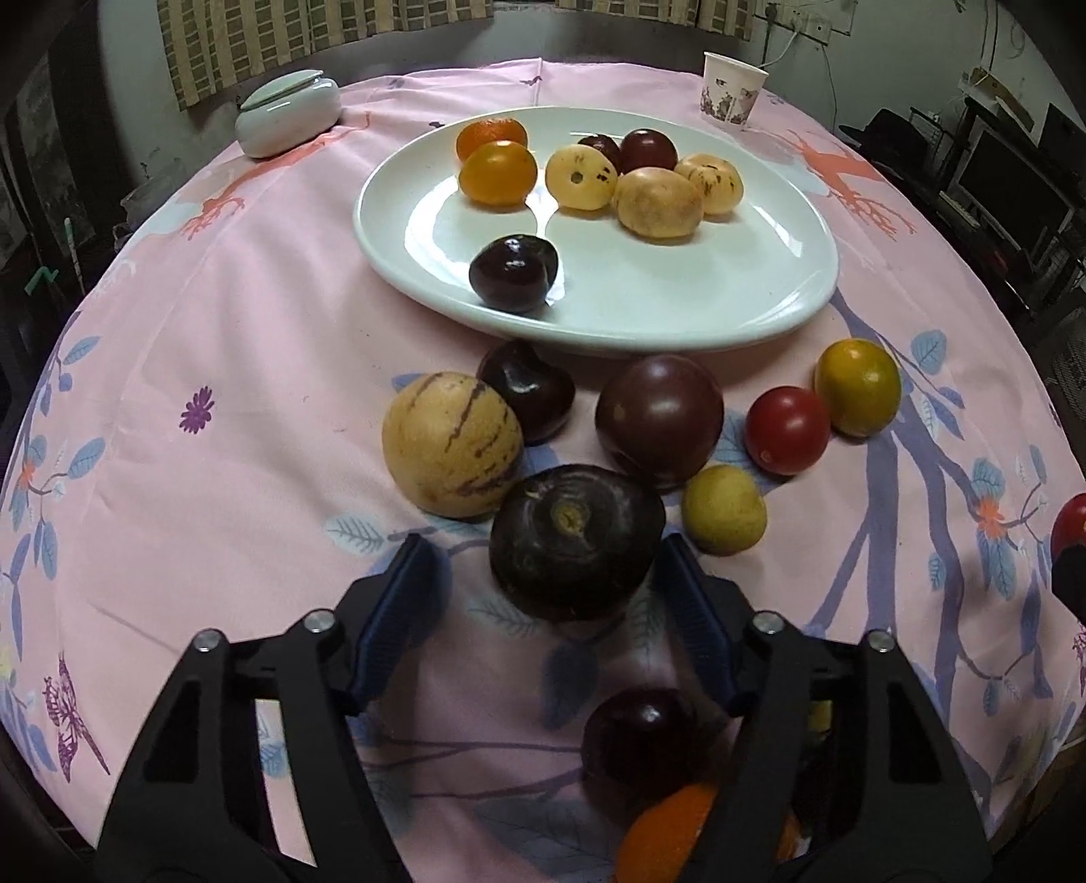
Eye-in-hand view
Q1. how wide is the striped yellow melon-like fruit @ 452,445, more than 60 millimetres? Reply YES or NO.
A1. NO

Q2. Would the dark round fruit @ 575,541 make it through a 60 millimetres-wide passage? Reply YES or NO.
A2. YES

Q3. Which object lies further away from the lens, the plate @ 768,299 or the striped yellow melon-like fruit @ 452,445?
A3. plate

Q4. Give me the depth of the dark plum @ 645,741. Measure in mm. Number only.
A4. 76

